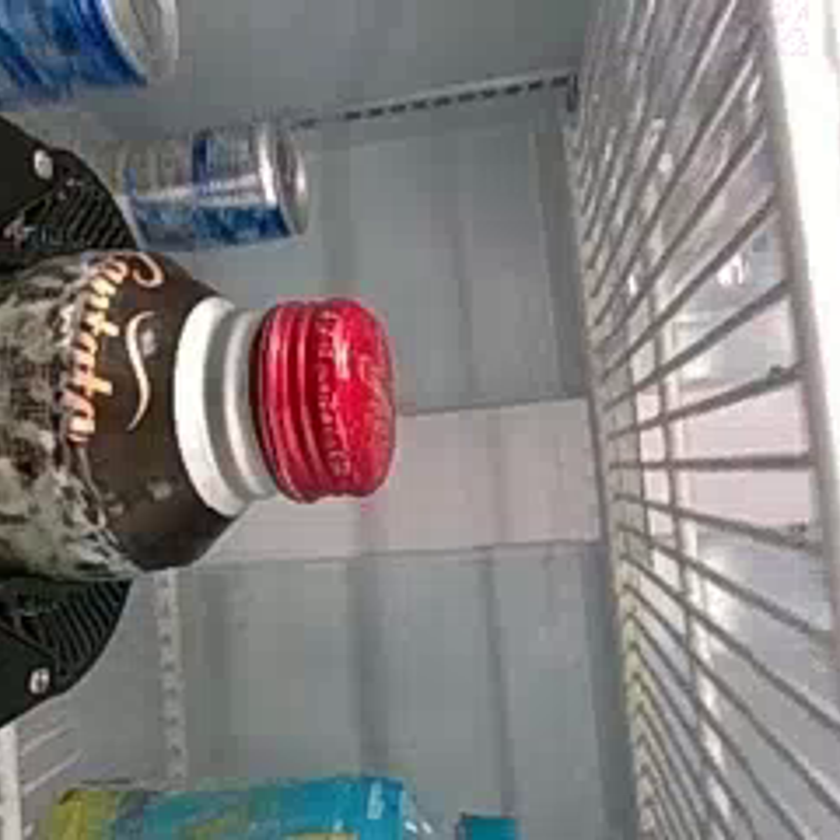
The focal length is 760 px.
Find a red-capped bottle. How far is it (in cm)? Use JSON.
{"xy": [36, 425], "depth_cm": 13.2}
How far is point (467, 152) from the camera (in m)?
0.487
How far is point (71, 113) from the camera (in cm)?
41.3
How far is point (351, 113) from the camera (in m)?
0.464
